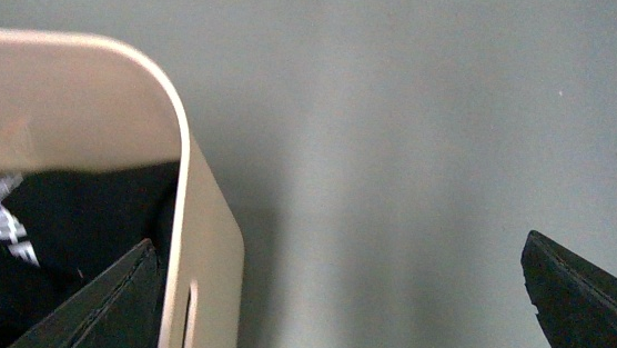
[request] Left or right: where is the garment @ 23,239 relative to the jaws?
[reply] left
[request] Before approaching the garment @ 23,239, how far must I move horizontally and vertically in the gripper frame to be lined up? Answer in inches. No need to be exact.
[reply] left: 8, down: 6
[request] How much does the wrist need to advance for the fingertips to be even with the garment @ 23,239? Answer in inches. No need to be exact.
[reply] 7
